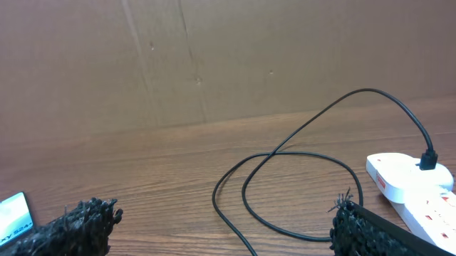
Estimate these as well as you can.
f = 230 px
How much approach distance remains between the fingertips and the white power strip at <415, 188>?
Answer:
5.3 in
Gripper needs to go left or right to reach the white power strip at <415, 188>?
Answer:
Right
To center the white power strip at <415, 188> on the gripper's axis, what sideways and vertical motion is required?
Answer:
8.4 in to the right, 3.9 in down
